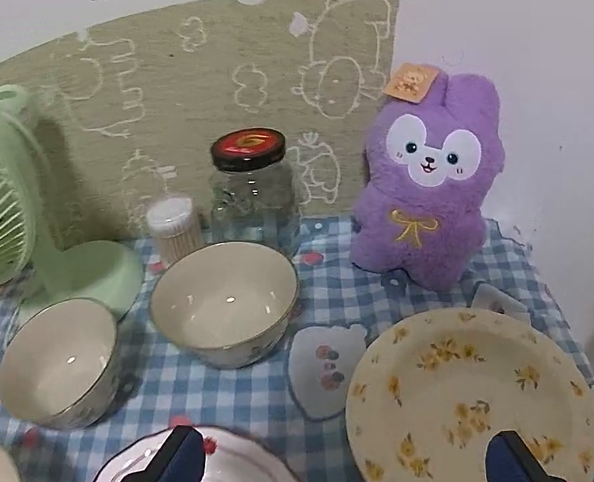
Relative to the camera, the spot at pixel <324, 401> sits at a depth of thirteen inches.
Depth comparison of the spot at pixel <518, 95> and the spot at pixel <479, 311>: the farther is the spot at pixel <518, 95>.
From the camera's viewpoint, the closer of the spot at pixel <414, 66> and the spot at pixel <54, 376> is the spot at pixel <54, 376>.
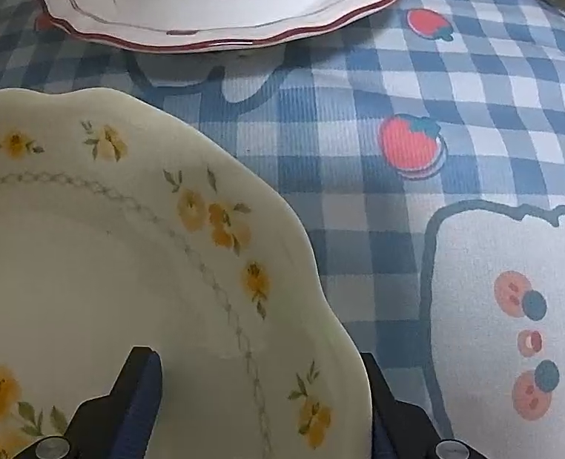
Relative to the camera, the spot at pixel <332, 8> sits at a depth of six inches.
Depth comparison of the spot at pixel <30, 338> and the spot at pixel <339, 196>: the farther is the spot at pixel <339, 196>.
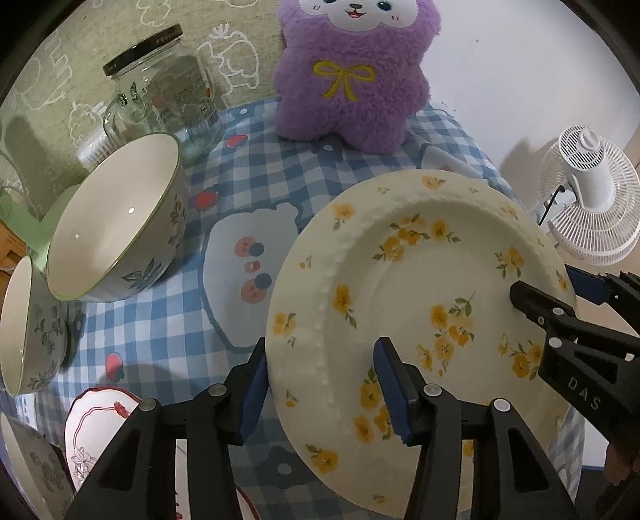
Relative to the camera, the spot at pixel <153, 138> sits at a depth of five inches.
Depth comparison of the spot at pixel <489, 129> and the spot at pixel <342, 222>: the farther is the spot at pixel <489, 129>.
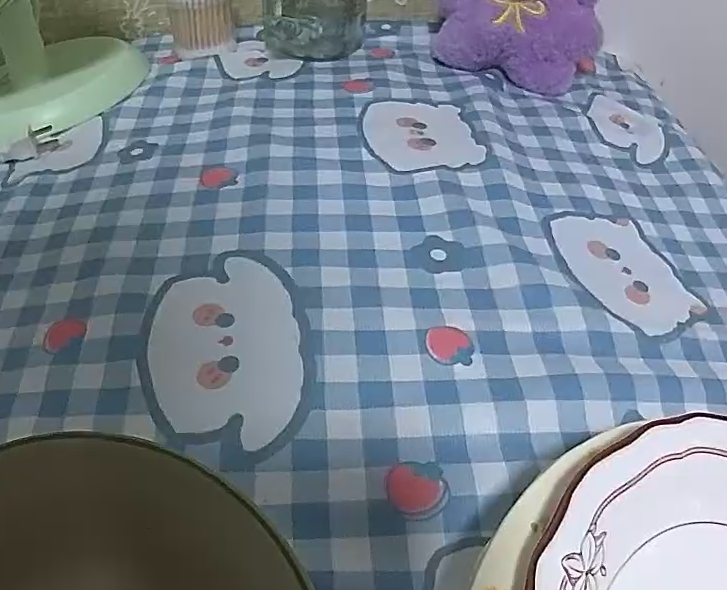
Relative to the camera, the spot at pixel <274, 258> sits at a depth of thirteen inches.
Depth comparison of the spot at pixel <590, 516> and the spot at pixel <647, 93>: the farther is the spot at pixel <647, 93>.
